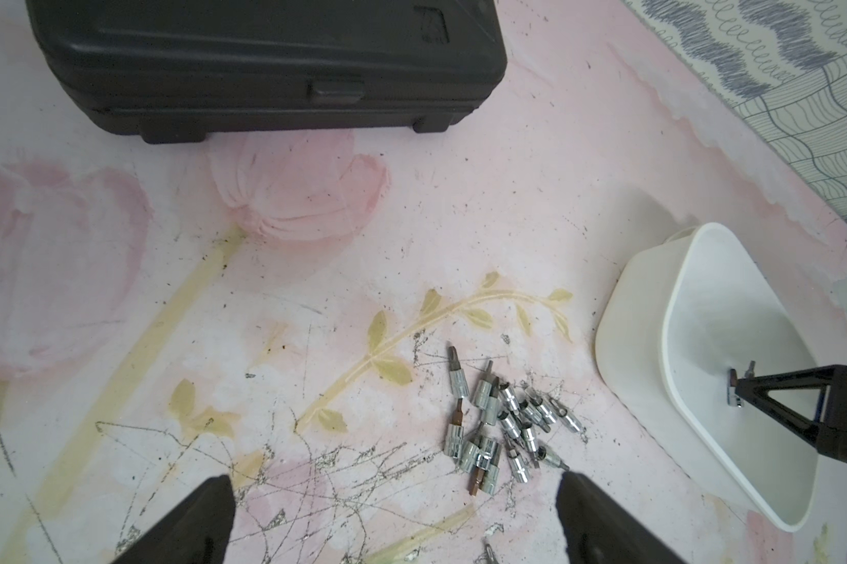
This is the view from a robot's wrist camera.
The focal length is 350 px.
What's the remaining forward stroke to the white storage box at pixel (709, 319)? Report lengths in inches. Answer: The white storage box at pixel (709, 319) is 9.9 inches ahead.
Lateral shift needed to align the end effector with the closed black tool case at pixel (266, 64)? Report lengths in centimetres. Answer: That's 5.8 centimetres left.
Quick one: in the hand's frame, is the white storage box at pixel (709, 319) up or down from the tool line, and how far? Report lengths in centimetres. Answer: The gripper's vertical error to the white storage box at pixel (709, 319), expressed in its own frame, is 9.3 centimetres down.
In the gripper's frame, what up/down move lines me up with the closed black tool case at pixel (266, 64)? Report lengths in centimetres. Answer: The up/down offset of the closed black tool case at pixel (266, 64) from the tool axis, in the gripper's frame, is 10.6 centimetres up.
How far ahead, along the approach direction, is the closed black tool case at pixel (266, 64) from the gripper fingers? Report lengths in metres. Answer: Roughly 0.122 metres.
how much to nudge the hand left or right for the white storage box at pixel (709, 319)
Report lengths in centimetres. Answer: Approximately 32.9 centimetres right.
